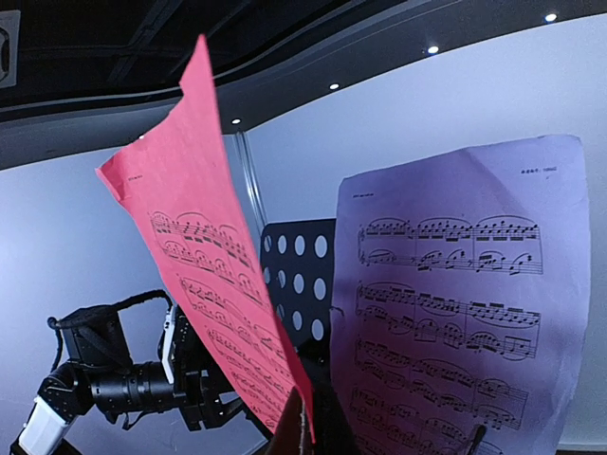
The scene depth at pixel column 372, row 111 is 656 mm.
The segment joining pixel column 339, row 362 and pixel column 439, row 279 has a length of 132 mm.
The camera sees pixel column 326, row 364 at a depth of 289 mm.
From the lens, pixel column 67, row 224 is about 585 mm away.
Of pixel column 439, row 279 and pixel column 92, row 339, the one sitting further away is pixel column 92, row 339.
The camera is separated from pixel column 72, row 202 by 597 mm.
